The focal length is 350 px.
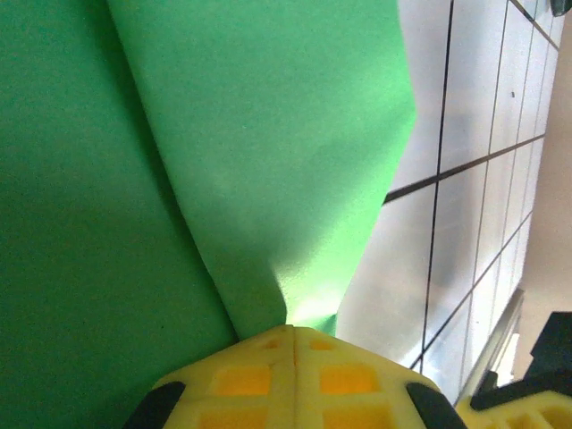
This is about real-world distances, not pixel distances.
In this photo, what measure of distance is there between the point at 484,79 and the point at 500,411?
0.590 ft

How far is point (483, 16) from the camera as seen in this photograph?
186 millimetres

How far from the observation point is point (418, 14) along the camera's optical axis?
129mm

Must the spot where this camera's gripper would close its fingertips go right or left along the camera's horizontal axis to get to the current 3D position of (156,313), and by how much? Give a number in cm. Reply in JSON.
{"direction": "left", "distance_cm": 2.6}

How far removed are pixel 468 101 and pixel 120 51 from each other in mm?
189

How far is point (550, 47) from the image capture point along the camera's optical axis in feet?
1.21

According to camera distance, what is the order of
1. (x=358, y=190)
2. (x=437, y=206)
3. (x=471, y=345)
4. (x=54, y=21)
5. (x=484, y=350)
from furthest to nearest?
(x=484, y=350) → (x=471, y=345) → (x=437, y=206) → (x=358, y=190) → (x=54, y=21)

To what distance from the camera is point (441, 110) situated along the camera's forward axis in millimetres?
162

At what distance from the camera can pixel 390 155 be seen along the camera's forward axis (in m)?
0.11

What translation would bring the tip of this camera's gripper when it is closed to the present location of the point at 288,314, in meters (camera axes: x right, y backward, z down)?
(0.000, 0.001, -0.009)

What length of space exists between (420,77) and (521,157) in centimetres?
27.2

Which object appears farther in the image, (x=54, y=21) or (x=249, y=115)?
(x=249, y=115)

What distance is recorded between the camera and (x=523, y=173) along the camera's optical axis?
369mm

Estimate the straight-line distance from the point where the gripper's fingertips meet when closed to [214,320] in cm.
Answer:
2.5

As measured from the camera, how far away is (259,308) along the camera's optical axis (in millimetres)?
85

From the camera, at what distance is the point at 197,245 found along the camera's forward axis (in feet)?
0.23

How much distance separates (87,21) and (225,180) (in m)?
0.03

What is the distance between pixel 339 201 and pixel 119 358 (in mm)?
63

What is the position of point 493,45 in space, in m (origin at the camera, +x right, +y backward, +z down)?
(0.126, -0.210, -0.103)

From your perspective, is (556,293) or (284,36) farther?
(556,293)

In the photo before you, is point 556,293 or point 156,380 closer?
point 156,380

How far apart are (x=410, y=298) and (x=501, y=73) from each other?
0.17m

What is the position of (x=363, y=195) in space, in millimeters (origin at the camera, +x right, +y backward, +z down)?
(23, -103, -6)

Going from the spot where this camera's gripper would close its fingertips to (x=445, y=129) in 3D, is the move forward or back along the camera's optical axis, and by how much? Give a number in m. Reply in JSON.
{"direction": "forward", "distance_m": 0.076}

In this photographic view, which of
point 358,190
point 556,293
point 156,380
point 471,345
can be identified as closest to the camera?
point 156,380

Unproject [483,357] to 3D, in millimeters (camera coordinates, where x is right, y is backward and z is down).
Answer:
(211, -370, 149)

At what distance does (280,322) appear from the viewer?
0.299 ft
